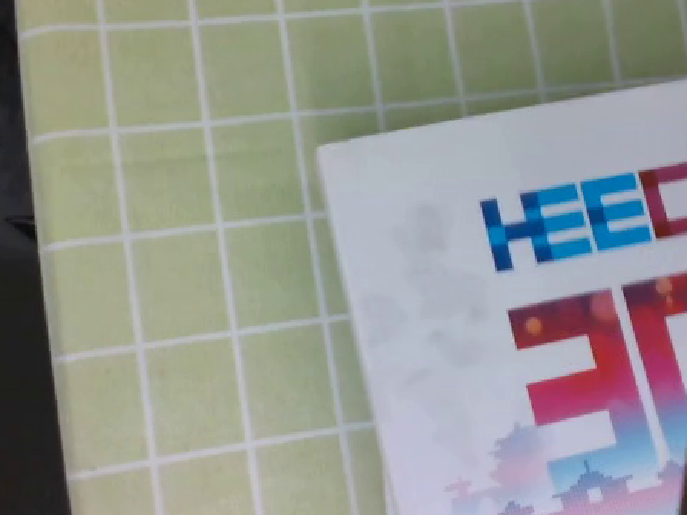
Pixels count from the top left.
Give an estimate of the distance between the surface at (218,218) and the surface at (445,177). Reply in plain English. Best guess: 10.6 cm.
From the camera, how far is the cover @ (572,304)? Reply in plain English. The cover @ (572,304) sits about 39.7 cm away.
